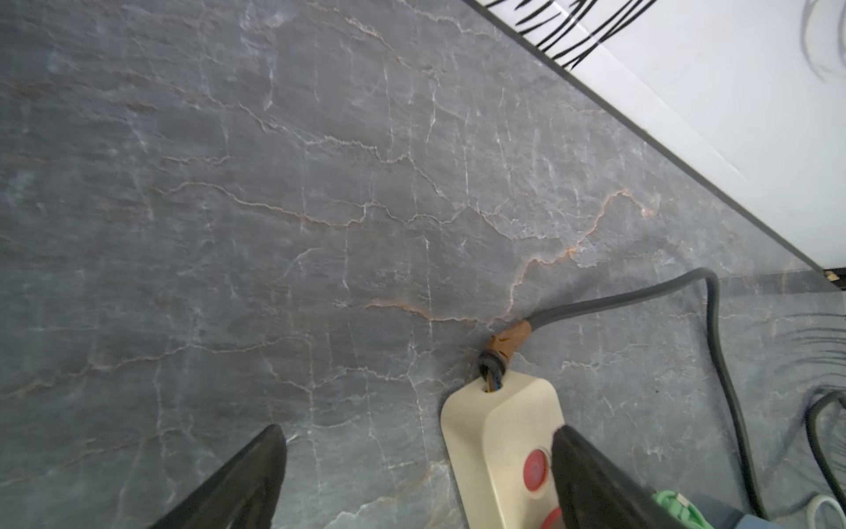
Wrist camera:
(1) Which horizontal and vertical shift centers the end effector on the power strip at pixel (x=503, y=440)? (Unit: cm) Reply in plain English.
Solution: Move 3.3 cm to the right and 2.2 cm down to align with the power strip at pixel (x=503, y=440).
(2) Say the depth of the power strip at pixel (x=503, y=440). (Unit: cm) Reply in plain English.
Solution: It's roughly 11.7 cm from the lens.
